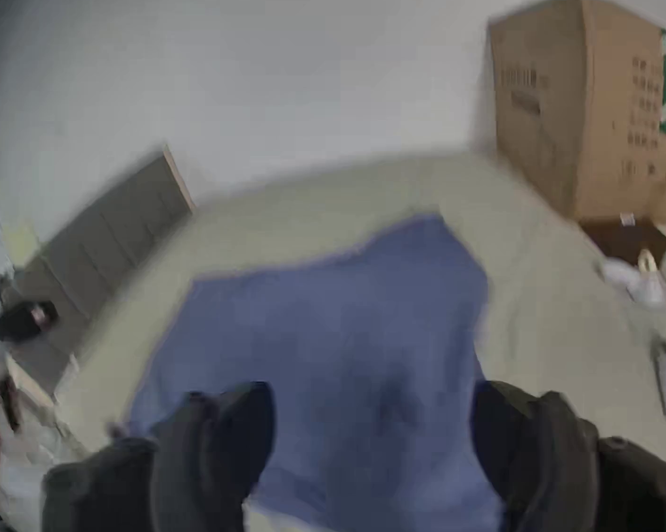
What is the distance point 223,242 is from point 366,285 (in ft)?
1.748

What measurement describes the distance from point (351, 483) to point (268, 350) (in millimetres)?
243

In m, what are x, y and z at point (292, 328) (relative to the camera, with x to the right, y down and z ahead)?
(-0.069, 0.104, 0.438)

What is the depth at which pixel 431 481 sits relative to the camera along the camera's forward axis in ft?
0.666

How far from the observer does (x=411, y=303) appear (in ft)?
1.319

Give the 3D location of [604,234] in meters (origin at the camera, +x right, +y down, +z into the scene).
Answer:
(0.571, -0.073, 0.363)

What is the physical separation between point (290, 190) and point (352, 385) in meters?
0.791

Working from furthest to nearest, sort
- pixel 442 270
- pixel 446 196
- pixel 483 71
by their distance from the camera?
1. pixel 483 71
2. pixel 446 196
3. pixel 442 270

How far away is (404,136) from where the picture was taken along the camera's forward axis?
96.1 cm

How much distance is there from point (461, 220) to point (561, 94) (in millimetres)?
383

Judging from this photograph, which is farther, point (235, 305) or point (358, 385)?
point (235, 305)

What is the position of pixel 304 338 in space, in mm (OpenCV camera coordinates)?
(-46, 114, 413)

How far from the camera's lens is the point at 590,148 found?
321 mm

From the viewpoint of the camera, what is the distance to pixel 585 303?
0.283 m

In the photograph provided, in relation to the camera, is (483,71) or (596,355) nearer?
(596,355)

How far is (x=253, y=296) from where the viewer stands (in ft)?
1.749

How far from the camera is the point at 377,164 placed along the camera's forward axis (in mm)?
940

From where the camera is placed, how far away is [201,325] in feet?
1.692

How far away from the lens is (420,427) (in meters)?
0.256

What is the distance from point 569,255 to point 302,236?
0.597 metres

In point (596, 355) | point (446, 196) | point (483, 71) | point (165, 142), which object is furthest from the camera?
point (165, 142)

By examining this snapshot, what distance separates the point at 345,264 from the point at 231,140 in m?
0.968

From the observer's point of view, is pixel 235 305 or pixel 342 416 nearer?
pixel 342 416
